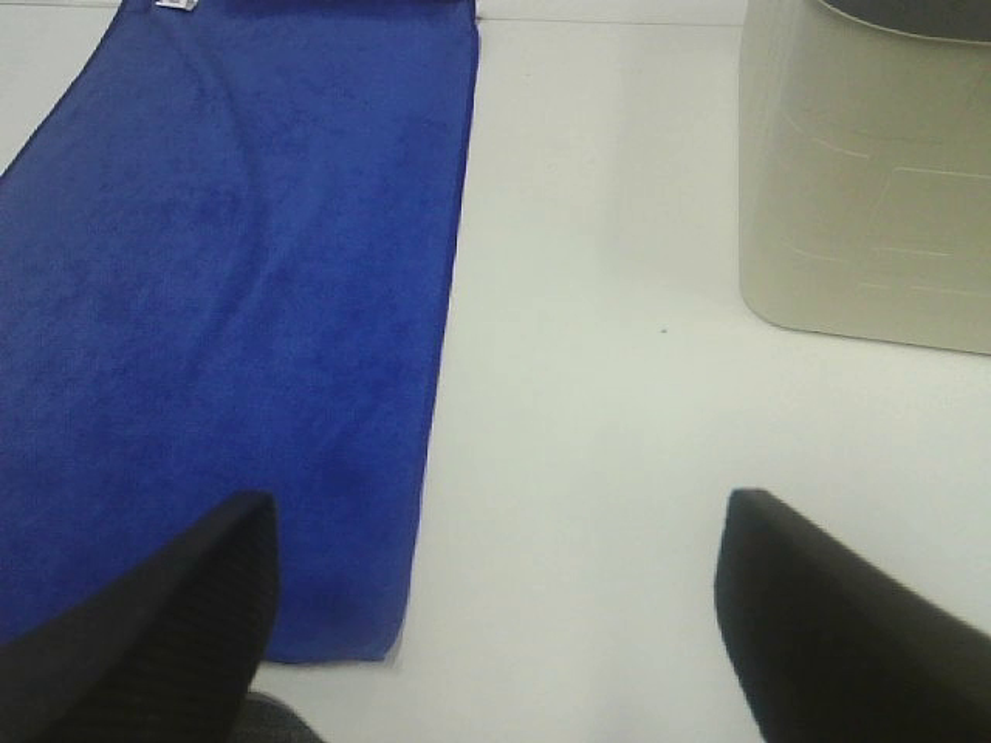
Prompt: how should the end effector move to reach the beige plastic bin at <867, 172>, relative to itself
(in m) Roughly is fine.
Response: right by 0.18, up by 0.02, forward by 0.26

